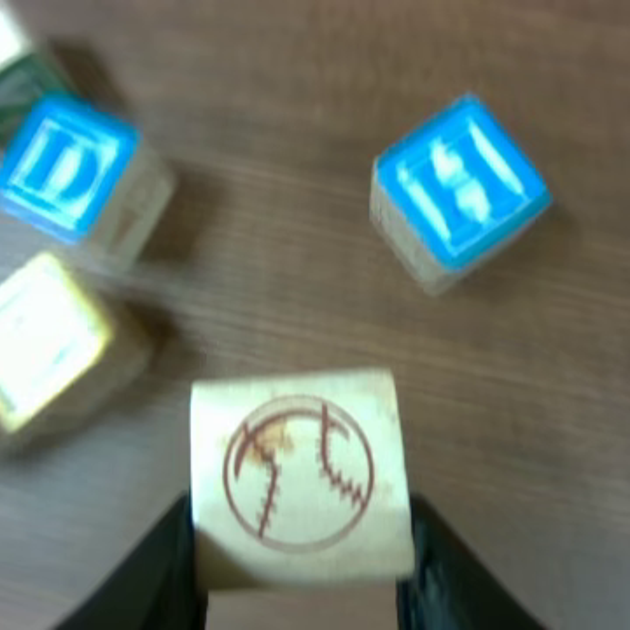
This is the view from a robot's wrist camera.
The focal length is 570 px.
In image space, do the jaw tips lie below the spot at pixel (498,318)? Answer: Yes
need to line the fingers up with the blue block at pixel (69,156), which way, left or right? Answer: Left
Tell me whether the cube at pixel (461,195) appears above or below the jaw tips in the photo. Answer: Above
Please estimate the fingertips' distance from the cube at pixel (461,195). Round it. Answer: 8 centimeters
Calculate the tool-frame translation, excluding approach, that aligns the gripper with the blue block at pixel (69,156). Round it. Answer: 6 centimeters left, 5 centimeters up
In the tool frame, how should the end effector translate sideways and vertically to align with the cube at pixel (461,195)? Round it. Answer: 4 centimeters right, 4 centimeters up
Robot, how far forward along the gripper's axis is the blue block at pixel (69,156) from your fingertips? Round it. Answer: 7 centimeters
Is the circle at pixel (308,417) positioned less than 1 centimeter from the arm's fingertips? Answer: No
